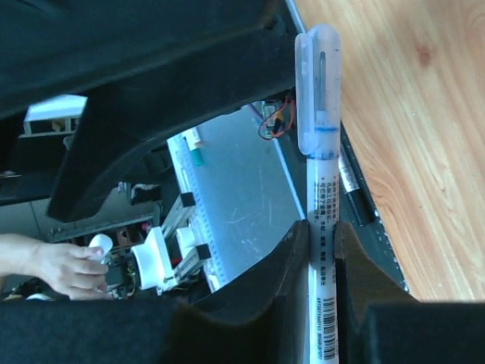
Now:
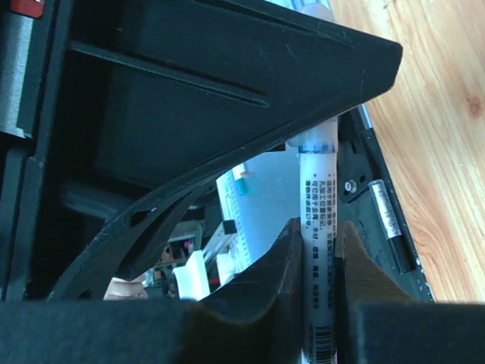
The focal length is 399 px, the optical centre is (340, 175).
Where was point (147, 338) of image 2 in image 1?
on the gripper
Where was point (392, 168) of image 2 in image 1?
[348, 123]
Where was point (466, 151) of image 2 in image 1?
[417, 100]
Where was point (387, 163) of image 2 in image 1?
[342, 119]
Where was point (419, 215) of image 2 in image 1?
[376, 167]
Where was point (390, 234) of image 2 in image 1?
[348, 189]
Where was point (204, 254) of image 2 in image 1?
[162, 230]
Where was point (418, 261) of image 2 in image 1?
[377, 213]
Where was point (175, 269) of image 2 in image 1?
[133, 248]
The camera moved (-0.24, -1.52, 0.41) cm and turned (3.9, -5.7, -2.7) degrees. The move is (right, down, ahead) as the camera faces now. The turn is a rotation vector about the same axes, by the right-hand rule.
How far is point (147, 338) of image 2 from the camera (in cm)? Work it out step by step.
Same point in image 1: it moves with the camera, so can't triangulate
Depth: about 3.1 cm
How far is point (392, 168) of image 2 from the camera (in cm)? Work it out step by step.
Same point in image 1: (348, 123)
Lens distortion: small
Without the rotation = (348, 123) rotated by (-3.9, 5.7, 2.7) degrees = (390, 152)
Parallax in y = 152 - 168 = -16 px
Pixels from centre = 152 - 175 = -23 px
Depth = (focal length * move down - pixels from centre * move ahead) / parallax = (399 * (-1.52) - (-23) * 0.41) / (-16) = (-606.48 - (-9.43)) / (-16) = -597.05 / (-16) = 37.3 cm
